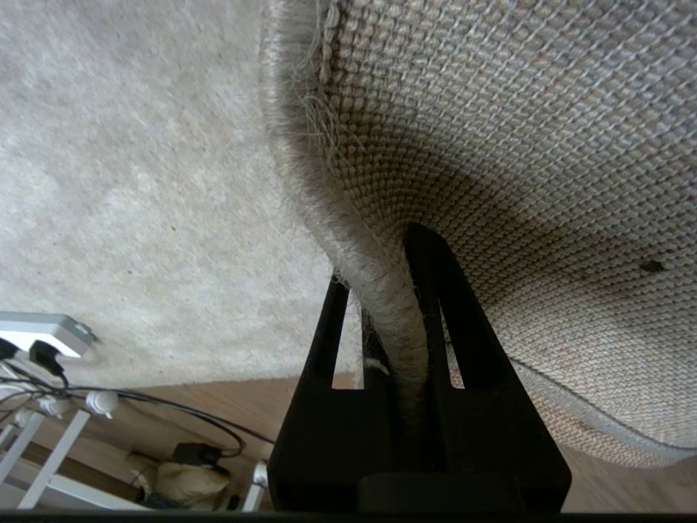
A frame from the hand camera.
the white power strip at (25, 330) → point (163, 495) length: 77.6 cm.
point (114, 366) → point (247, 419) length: 21.3 cm.
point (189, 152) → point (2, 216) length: 24.0 cm.
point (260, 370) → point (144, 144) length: 31.6 cm.
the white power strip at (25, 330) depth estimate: 57.8 cm.
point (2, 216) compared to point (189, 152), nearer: Point (189, 152).
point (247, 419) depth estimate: 74.2 cm.
